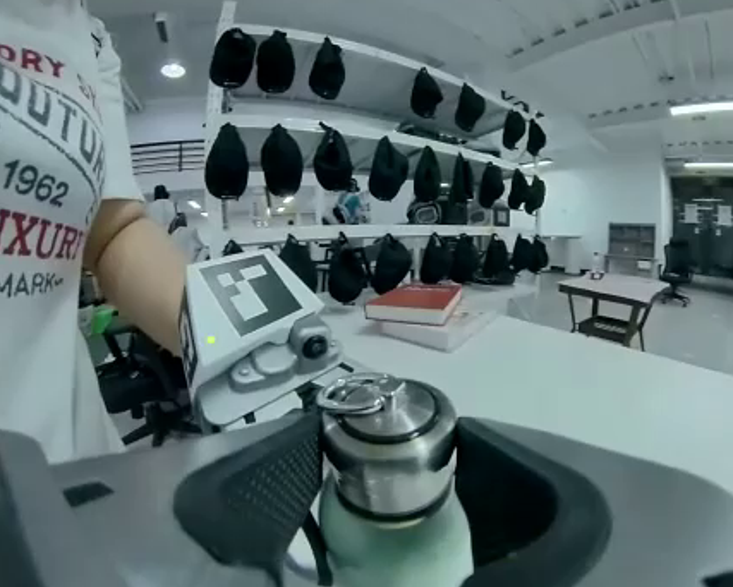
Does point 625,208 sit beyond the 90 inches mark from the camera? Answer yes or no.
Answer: Yes
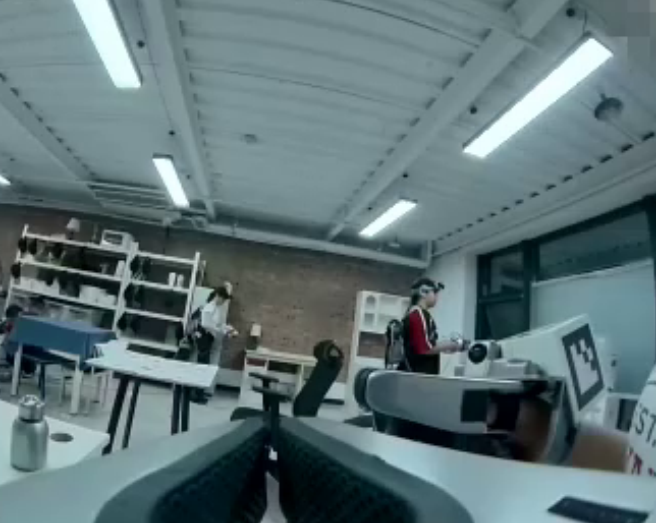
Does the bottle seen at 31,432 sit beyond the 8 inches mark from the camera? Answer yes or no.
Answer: Yes
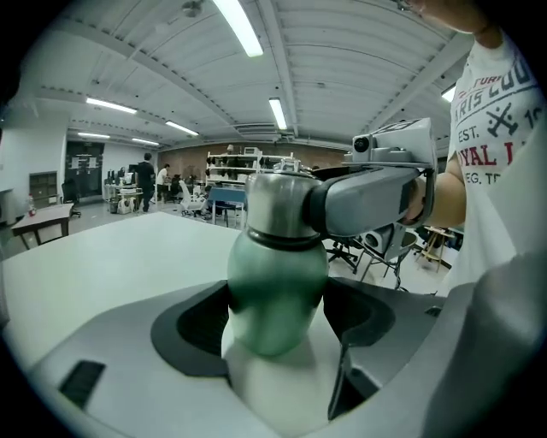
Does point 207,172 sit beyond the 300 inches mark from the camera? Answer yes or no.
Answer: No
